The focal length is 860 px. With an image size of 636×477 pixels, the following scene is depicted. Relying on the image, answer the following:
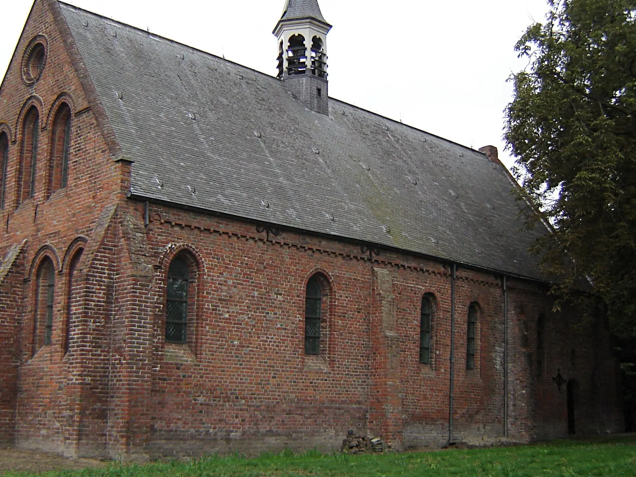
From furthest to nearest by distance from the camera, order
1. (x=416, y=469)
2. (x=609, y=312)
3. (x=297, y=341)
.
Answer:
1. (x=609, y=312)
2. (x=297, y=341)
3. (x=416, y=469)

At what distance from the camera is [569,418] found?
103ft

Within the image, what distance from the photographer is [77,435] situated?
18.0 metres

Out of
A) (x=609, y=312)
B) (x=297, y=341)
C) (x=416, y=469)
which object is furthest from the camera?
(x=609, y=312)

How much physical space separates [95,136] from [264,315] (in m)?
6.09

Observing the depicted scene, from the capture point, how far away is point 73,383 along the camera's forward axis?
60.3 feet

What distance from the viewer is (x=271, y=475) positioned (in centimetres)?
1580

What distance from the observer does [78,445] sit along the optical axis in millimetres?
18010

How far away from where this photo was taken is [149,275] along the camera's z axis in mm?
18914

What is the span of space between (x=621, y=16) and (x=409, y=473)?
14.4 m

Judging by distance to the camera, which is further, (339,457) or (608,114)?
(608,114)

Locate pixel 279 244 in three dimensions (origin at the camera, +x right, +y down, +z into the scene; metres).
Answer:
(-1.00, 0.16, 22.32)

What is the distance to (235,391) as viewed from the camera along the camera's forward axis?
20724 mm

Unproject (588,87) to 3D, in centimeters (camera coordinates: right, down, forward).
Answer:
(769, -431, 2456)

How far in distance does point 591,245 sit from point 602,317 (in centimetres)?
1060

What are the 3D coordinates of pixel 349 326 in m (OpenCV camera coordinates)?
(0.87, 2.42, 23.77)

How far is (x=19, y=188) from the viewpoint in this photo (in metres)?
23.0

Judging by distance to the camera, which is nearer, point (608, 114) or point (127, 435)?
point (127, 435)

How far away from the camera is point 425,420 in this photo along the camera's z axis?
25.4m

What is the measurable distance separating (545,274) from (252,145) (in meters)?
9.97

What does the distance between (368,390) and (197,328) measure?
5978mm

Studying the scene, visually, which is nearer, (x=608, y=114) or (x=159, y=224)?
(x=159, y=224)

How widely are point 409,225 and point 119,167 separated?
10.7m
